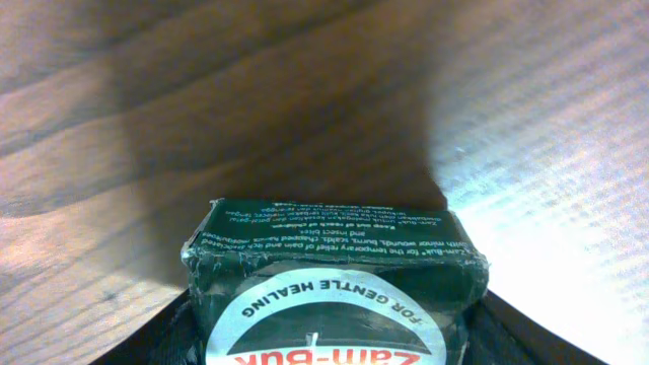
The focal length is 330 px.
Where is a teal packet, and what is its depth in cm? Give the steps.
Position in the image: (332, 284)
Edges: (190, 281), (487, 281)
Span in pixels = 487 - 190 = 297 px
Physical span ~ 6.0 cm
Distance from the camera = focal length * physical span / span in pixels = 330 * 6.0 / 297 = 6.7 cm
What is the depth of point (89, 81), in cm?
7.9
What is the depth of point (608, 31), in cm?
7.2
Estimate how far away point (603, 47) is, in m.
0.073
